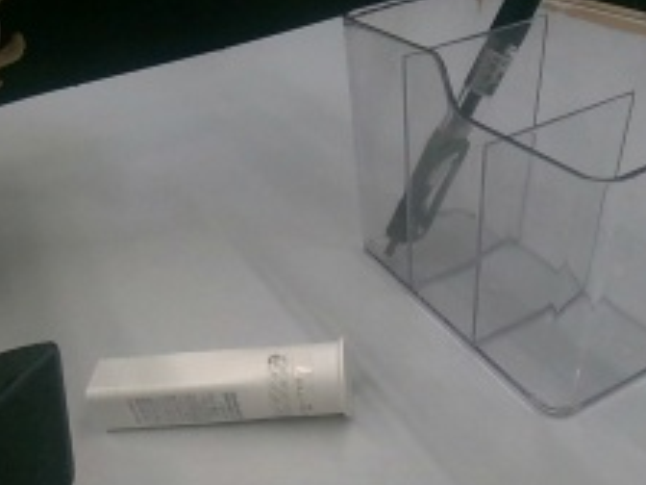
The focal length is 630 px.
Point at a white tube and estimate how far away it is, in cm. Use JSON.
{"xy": [211, 388], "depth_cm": 20.5}
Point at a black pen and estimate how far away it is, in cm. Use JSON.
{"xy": [445, 151], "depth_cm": 19.7}
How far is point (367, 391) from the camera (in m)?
0.222
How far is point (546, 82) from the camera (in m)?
0.227
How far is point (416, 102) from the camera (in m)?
0.202
